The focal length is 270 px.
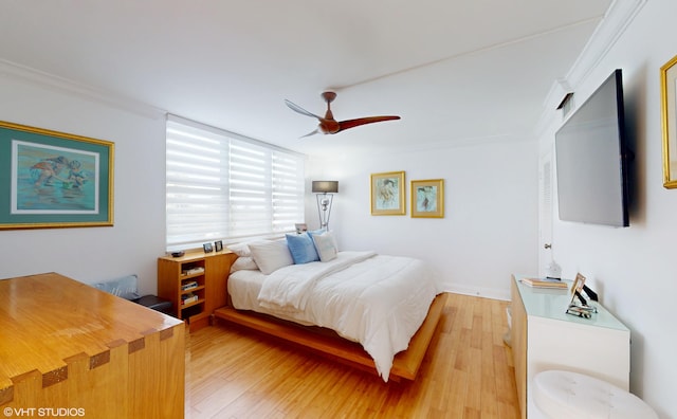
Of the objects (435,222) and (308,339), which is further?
(435,222)

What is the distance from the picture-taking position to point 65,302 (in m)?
1.00

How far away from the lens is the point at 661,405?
1108 mm

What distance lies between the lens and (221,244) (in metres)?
3.45

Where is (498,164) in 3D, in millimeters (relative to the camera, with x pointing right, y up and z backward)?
(2351, 660, -3979)

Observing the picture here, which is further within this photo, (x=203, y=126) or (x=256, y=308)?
(x=203, y=126)

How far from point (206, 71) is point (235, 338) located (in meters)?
2.53

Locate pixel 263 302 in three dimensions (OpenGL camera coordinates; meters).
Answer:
(-0.74, -0.92, -2.70)

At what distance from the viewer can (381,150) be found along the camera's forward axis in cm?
481

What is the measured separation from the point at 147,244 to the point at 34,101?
1.50m

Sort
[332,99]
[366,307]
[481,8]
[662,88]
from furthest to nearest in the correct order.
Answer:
[332,99] → [366,307] → [481,8] → [662,88]

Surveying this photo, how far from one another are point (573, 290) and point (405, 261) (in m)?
1.82

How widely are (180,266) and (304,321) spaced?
142 centimetres

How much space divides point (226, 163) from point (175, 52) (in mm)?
2034

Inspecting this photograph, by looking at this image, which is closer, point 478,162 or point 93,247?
point 93,247

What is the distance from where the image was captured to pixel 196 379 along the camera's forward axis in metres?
2.16

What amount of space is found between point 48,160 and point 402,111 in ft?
10.7

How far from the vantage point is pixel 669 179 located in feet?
3.44

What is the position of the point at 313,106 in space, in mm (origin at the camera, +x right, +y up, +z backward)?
(-255, 1059, -2783)

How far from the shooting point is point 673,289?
3.48ft

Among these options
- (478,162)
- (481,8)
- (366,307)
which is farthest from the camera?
(478,162)

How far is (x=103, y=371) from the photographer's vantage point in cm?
58

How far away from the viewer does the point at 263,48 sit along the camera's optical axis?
1.83 m
